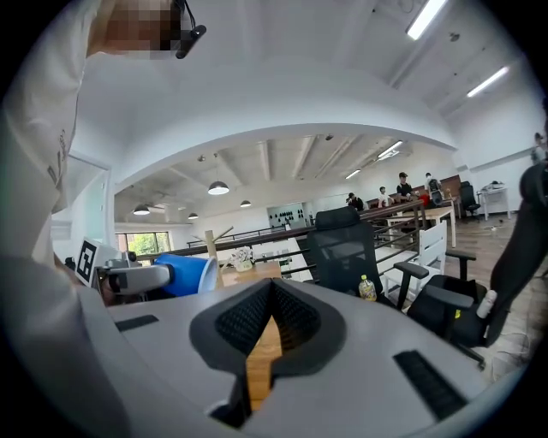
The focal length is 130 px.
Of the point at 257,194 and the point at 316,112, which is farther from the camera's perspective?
the point at 257,194

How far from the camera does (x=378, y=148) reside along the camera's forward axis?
153.53 inches

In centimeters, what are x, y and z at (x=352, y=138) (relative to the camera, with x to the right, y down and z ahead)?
(250.8, -256.5, 345.5)

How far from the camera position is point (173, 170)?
11.408ft

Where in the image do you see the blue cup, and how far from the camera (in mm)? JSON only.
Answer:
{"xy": [185, 275], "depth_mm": 123}

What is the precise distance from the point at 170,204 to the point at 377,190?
8584mm

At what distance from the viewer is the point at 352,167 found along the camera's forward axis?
5425mm

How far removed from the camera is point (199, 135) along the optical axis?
4.274 feet

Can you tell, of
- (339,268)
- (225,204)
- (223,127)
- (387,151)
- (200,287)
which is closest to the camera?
(200,287)

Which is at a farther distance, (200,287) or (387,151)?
(387,151)

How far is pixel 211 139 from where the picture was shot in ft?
4.235

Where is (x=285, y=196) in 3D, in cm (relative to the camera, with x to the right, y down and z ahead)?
(50.2, -99.9, 621.9)

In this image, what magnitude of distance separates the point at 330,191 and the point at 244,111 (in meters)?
5.965

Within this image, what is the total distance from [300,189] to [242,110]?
5.254 m

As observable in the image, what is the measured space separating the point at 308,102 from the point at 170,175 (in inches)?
202.42

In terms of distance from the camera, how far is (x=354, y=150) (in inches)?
167.61

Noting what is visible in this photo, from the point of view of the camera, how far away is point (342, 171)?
568.2 centimetres

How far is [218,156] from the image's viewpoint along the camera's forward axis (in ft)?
11.833
